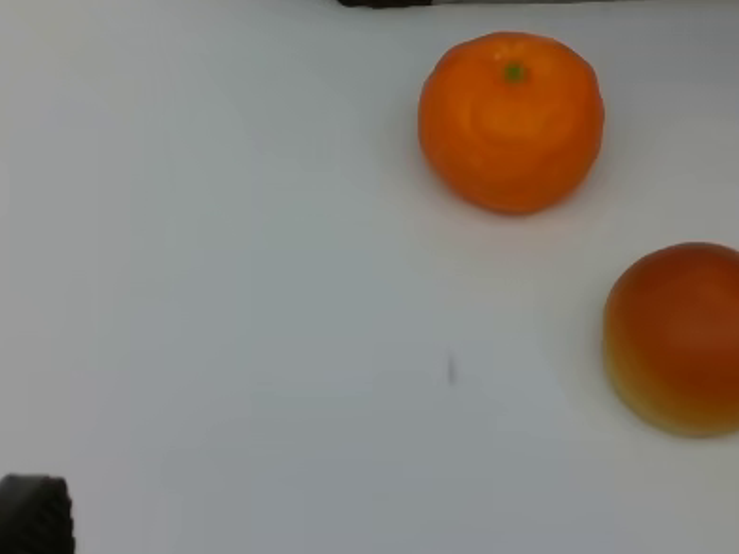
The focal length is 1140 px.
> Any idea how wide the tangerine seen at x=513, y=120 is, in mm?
around 68mm
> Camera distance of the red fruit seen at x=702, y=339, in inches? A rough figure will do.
around 14in
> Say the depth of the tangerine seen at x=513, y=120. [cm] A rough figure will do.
around 41cm
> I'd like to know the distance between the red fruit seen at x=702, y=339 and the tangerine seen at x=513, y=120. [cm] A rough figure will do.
around 11cm
